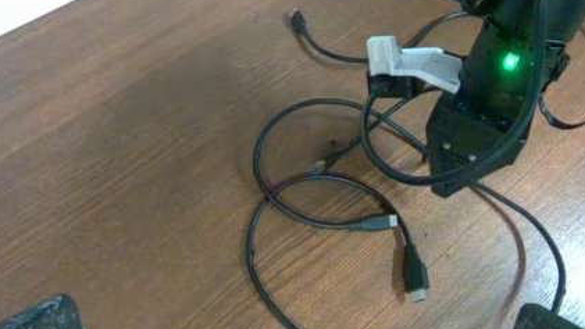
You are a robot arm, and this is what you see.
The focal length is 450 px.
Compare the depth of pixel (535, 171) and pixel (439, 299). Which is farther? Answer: pixel (535, 171)
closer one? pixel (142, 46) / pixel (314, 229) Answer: pixel (314, 229)
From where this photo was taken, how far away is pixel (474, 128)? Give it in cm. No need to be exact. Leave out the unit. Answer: 31
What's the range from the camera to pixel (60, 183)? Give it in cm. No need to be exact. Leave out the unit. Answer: 43
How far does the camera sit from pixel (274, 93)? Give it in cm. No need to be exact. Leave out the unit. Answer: 49
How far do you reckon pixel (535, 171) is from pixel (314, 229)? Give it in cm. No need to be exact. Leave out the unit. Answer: 24
